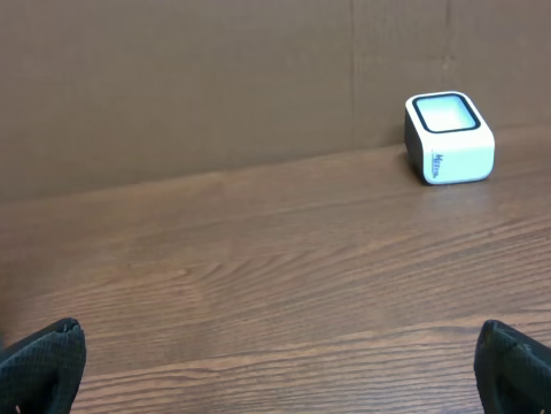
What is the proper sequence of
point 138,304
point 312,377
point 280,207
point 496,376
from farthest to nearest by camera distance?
point 280,207
point 138,304
point 312,377
point 496,376

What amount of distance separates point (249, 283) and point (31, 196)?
0.49 meters

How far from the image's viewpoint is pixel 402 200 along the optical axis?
468mm

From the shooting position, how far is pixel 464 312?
0.999ft

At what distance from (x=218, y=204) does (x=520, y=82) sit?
521 millimetres

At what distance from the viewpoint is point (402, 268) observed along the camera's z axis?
0.36 metres

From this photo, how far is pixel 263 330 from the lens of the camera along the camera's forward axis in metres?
0.31

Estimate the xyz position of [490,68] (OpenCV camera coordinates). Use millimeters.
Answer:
(341, -219, 585)

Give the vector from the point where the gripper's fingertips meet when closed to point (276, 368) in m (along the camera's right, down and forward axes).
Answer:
(0.001, 0.088, 0.186)

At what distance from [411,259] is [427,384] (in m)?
0.14

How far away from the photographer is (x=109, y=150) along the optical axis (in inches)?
24.03

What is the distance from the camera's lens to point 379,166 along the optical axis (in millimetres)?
563

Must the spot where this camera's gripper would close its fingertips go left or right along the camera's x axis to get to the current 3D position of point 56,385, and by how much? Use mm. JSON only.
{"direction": "left", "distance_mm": 49}

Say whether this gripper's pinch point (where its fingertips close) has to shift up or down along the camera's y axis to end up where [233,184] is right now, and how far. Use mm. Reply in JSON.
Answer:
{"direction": "up", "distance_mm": 68}

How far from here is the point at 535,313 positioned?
295mm

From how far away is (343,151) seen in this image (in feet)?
2.07

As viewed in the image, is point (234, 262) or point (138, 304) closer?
point (138, 304)

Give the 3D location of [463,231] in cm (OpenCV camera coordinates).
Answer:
(20.2, 2.7, 39.8)

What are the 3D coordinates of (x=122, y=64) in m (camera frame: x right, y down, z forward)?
(-0.228, -0.211, 0.552)

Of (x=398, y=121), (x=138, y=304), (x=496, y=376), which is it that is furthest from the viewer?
(x=398, y=121)

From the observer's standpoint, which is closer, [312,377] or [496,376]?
[496,376]

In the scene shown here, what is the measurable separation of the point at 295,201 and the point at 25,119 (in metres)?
0.45

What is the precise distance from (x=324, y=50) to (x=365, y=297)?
390 mm

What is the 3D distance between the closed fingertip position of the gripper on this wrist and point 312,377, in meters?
0.20

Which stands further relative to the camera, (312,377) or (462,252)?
(462,252)

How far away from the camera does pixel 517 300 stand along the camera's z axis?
12.09 inches

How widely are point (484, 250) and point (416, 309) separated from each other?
0.11 meters
